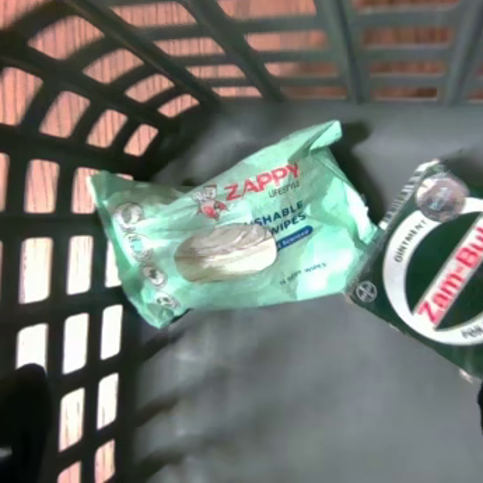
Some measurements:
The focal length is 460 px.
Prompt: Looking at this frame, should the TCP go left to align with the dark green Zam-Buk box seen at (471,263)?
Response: no

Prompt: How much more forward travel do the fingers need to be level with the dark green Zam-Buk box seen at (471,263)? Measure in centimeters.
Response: 7.6

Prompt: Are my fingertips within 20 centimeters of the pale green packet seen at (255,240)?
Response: yes

